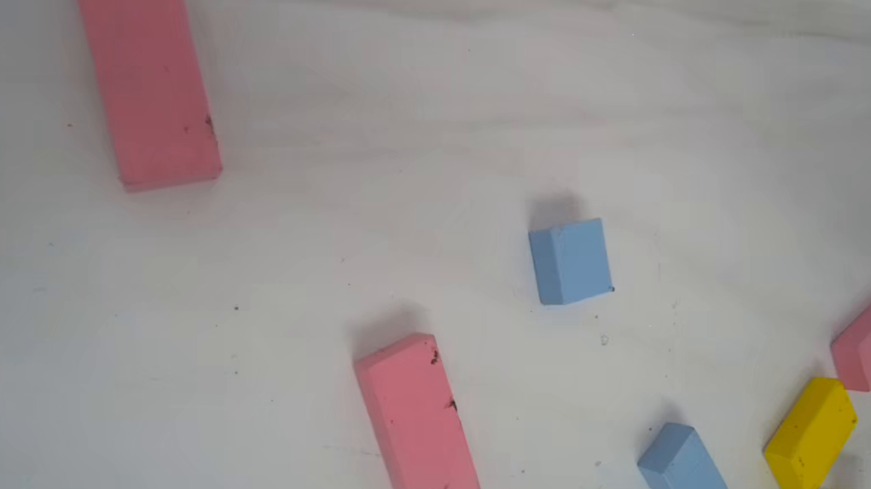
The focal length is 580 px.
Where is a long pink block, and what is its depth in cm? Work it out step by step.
Location: (134, 14)
Edges: (97, 81), (196, 57)
Apparent size = √((196 − 97)² + (81 − 57)²) = 102 px
True size ≈ 2.8 cm
Distance from the camera = focal length × true size / apparent size = 580 × 2.8 / 102 = 15.9 cm
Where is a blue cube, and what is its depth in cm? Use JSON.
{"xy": [680, 472], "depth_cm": 26.1}
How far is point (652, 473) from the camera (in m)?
0.264
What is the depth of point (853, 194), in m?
0.354
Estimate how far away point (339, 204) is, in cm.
20.8
